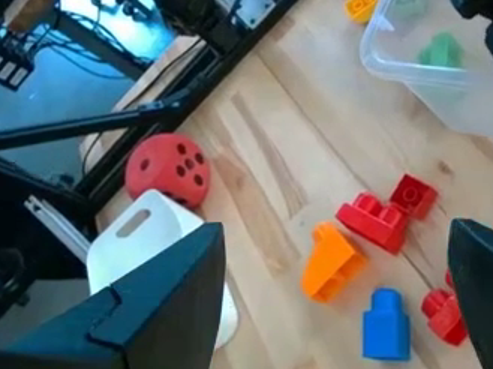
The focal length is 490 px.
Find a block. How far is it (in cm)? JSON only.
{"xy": [337, 263], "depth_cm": 46.4}
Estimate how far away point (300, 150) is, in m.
0.591
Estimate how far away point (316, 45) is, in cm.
65.1
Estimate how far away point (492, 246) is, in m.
0.088
